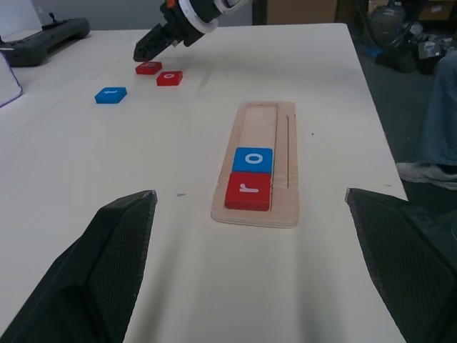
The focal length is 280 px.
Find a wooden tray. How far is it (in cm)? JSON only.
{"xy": [258, 118], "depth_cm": 33.1}
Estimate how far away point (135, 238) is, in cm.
8.3
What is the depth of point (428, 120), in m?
1.05
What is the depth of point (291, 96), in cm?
37.3
